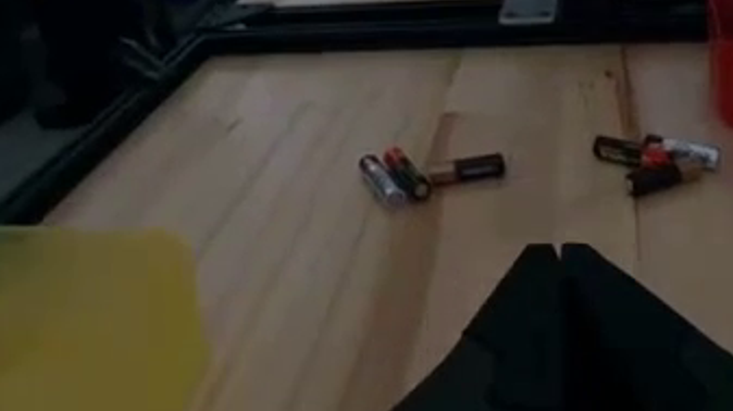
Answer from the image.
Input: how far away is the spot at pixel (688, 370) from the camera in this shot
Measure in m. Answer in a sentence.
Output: Along the camera's viewing axis, the spot at pixel (688, 370) is 0.063 metres out.
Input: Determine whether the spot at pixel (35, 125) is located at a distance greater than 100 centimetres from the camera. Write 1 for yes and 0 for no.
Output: 1
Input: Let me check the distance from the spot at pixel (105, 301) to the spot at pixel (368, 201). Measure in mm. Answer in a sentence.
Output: The spot at pixel (368, 201) lies at a distance from the spot at pixel (105, 301) of about 158 millimetres.
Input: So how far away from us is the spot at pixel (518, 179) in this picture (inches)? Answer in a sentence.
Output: The range from the camera to the spot at pixel (518, 179) is 17.6 inches.
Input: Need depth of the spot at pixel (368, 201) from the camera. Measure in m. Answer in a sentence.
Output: The estimated depth of the spot at pixel (368, 201) from the camera is 0.460 metres.
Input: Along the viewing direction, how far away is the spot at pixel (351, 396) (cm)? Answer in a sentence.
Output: The spot at pixel (351, 396) has a depth from the camera of 33.6 centimetres.
